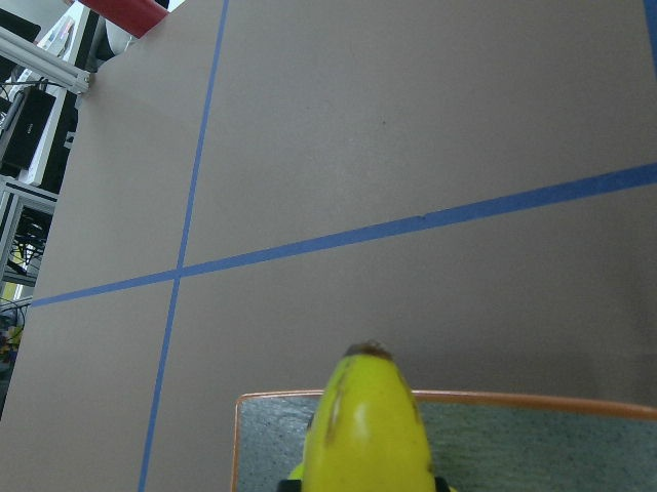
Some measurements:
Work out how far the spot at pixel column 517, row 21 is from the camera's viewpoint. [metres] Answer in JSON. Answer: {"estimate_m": 0.291}
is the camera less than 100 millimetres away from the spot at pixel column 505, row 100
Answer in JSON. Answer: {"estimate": false}
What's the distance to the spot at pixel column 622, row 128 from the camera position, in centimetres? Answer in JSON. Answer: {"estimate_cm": 23.4}
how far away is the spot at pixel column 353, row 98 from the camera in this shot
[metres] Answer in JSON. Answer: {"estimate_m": 0.369}
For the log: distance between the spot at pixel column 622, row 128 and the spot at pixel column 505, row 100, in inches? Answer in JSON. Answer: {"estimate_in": 2.7}
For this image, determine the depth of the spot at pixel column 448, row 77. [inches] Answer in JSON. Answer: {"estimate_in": 12.4}
